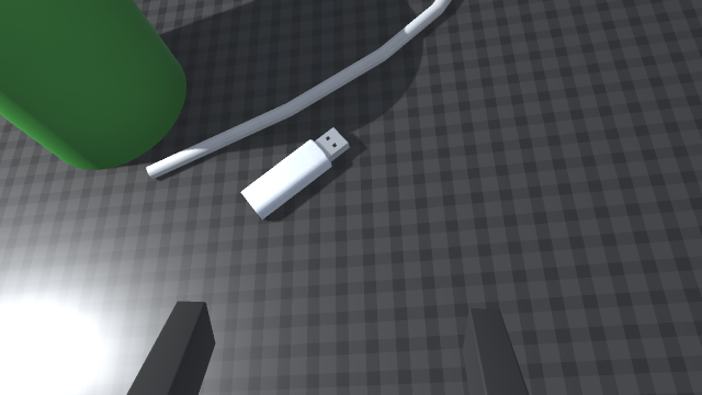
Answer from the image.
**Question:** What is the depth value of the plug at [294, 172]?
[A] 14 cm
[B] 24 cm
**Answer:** B

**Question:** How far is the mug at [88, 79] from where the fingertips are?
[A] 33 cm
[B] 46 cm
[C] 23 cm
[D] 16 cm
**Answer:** D

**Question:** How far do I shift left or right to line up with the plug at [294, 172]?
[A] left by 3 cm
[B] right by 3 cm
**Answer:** A

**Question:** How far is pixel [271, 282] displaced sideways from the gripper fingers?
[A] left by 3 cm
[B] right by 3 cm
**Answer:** A

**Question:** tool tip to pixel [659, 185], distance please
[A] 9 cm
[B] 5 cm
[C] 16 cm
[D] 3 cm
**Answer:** C

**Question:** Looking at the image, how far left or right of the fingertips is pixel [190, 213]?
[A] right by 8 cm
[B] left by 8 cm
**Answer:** B

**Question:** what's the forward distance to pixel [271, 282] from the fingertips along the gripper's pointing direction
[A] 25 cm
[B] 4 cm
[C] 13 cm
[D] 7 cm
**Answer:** D

